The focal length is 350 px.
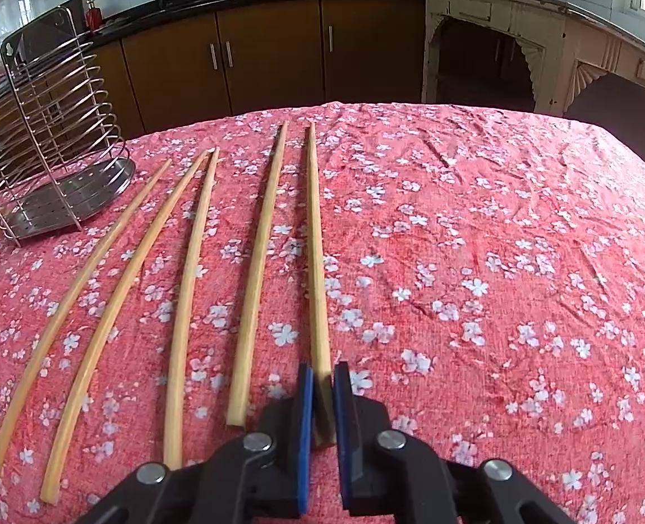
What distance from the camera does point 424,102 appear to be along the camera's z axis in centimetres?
129.0

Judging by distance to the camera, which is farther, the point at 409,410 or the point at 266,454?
the point at 409,410

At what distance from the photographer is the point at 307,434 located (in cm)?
8.1

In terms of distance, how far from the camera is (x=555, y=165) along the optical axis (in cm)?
25.8

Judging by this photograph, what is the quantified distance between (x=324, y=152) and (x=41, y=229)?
23.6cm

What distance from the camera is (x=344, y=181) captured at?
0.230 meters

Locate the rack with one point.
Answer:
(44, 149)

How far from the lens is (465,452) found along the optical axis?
10.4 centimetres

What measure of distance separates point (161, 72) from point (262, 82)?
1.337ft

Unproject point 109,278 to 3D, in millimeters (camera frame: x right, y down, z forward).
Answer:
(-125, 7, 174)

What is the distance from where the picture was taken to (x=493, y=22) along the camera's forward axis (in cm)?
66.4

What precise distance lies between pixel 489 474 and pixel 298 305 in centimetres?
11.1

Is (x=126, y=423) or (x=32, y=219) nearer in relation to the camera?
(x=126, y=423)

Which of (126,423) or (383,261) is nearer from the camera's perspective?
(126,423)

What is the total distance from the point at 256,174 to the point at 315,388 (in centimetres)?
16.8

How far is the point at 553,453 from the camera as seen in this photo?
0.317 ft

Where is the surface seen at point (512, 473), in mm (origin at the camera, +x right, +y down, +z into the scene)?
(43, 47, 58)

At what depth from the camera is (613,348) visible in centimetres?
12.6
